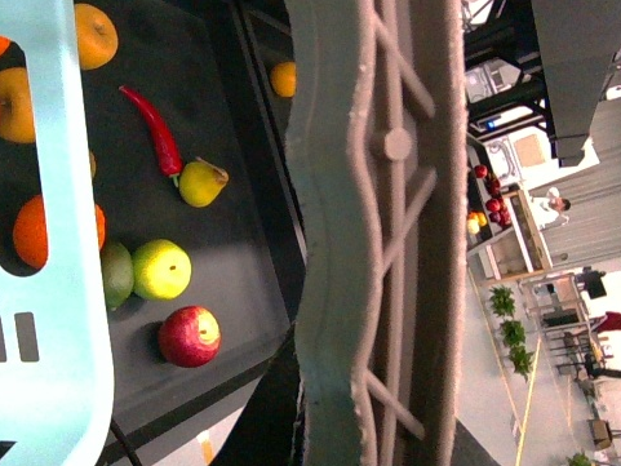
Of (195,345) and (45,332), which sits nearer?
(45,332)

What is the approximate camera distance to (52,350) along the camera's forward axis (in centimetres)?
22.2

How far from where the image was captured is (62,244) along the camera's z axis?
224 mm

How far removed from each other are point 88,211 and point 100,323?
0.174ft

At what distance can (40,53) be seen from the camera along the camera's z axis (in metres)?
0.209

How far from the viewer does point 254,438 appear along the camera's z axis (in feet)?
0.227

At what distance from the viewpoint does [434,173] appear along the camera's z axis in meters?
0.071

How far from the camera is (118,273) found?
579mm

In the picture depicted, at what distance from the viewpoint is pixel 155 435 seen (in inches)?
22.68

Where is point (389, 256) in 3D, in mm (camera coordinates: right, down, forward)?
(10, 3, 67)

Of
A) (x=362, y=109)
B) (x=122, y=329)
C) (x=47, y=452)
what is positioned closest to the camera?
(x=362, y=109)

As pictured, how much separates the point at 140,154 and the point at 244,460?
2.350 feet

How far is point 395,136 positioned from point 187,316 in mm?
623

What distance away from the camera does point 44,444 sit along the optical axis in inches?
8.07

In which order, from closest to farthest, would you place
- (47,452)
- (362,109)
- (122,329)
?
(362,109) < (47,452) < (122,329)

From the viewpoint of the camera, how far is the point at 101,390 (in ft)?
0.739

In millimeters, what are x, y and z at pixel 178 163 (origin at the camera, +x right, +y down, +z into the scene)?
(-197, -104, 762)

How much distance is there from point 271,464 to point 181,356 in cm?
60.4

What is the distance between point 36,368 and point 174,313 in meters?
0.446

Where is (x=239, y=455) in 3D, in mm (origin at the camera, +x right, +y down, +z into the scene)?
(-9, 29, 67)

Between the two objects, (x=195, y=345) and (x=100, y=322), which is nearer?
(x=100, y=322)

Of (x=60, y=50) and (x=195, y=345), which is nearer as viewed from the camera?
(x=60, y=50)
